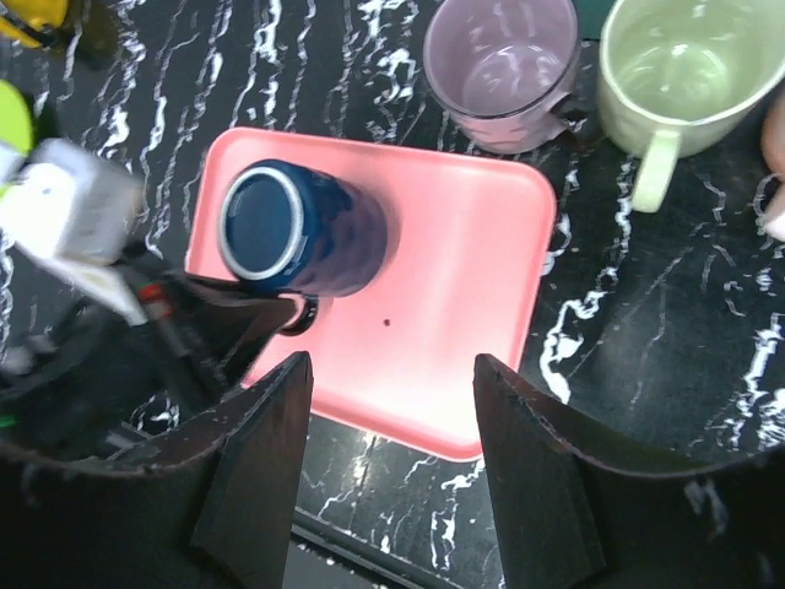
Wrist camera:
Pulling a string tight with the blue mug near (301, 232) as the anchor and the lilac mug near (499, 55) as the far end, which way does it stretch in the image, right or left? Answer: right
Is the x-value of the lilac mug near (499, 55) larger than that of the blue mug near (301, 232) in the image? Answer: yes
